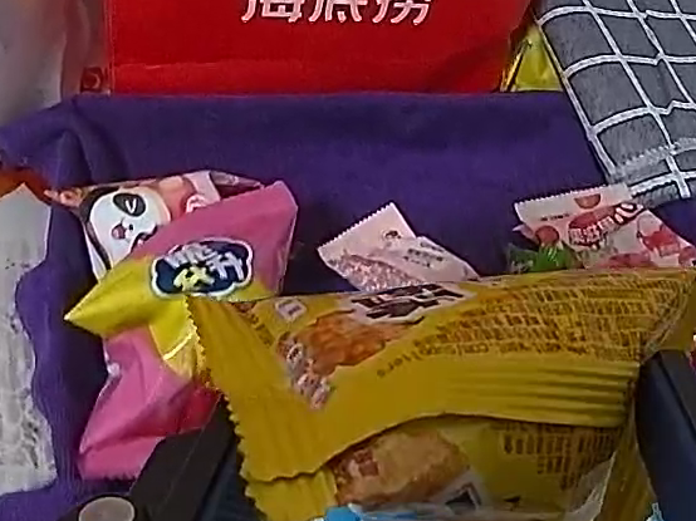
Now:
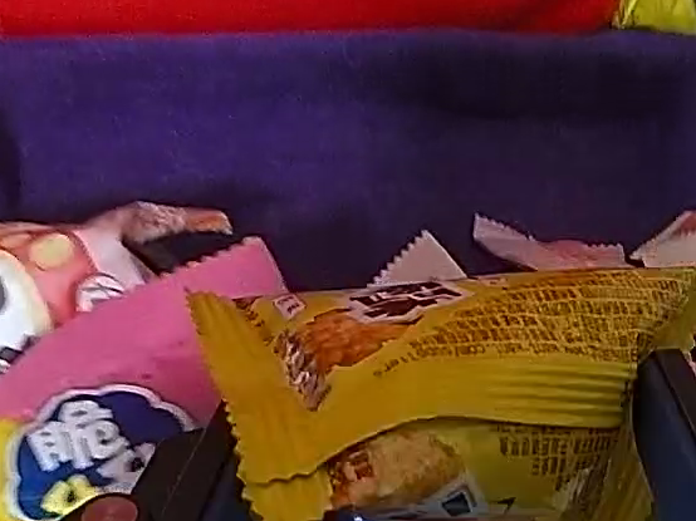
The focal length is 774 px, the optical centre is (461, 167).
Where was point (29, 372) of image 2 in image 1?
[159, 237]
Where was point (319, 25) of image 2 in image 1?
[308, 90]
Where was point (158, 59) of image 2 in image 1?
[213, 108]
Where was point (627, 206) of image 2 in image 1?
[511, 199]
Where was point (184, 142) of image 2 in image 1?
[227, 160]
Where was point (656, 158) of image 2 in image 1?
[531, 171]
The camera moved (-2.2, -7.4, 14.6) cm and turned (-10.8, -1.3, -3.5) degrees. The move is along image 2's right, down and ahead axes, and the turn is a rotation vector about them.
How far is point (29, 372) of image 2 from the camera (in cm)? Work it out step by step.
Same point in image 1: (159, 237)
Lens distortion: too large to triangulate
Estimated depth ≈ 13.4 cm
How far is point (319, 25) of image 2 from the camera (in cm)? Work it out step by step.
Same point in image 1: (308, 90)
Lens distortion: small
Without the rotation = (308, 90) rotated by (10.8, 1.3, 3.5) degrees = (330, -70)
Parallax in y = -70 - 25 = -95 px
Pixels from centre = -70 - 167 = -237 px
Depth = (focal length * move down - pixels from centre * move ahead) / parallax = (774 * (-7.4) - (-237) * 14.6) / (-95) = (-5727.6 - (-3460.2)) / (-95) = -2267.4 / (-95) = 23.9 cm
